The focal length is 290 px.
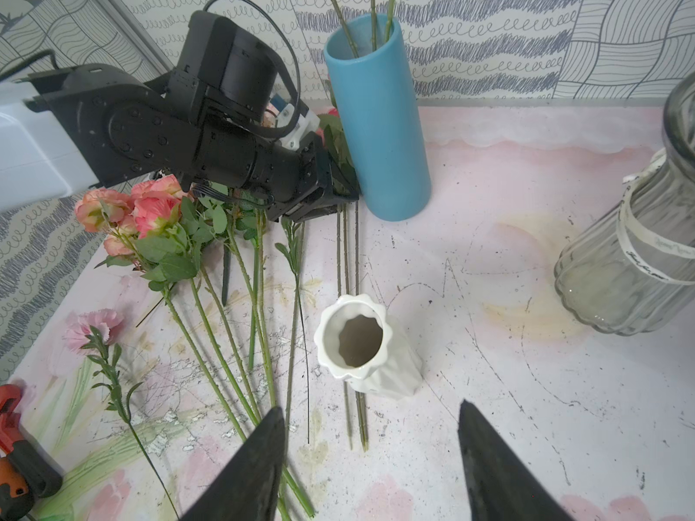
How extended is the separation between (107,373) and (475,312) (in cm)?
49.8

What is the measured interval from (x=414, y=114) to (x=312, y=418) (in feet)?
1.106

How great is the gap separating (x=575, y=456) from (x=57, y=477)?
2.028ft

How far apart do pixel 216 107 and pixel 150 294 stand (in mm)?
381

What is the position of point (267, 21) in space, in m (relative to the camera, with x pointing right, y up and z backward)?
(-0.138, 0.392, -0.515)

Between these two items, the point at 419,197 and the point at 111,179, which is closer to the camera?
the point at 111,179

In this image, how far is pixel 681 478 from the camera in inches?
9.01

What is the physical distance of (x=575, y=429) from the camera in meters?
0.264

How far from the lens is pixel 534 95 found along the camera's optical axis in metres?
0.447

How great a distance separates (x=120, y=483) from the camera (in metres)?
0.390

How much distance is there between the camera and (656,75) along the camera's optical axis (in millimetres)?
366

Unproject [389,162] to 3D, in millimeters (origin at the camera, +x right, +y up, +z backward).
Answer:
(49, 103, -323)

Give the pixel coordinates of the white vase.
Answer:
(368, 347)

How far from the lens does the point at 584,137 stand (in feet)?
1.246

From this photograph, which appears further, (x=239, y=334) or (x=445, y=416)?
(x=239, y=334)

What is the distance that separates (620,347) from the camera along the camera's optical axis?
27.6 centimetres

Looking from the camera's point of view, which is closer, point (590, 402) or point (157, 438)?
point (590, 402)

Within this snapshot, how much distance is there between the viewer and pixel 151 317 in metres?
0.489
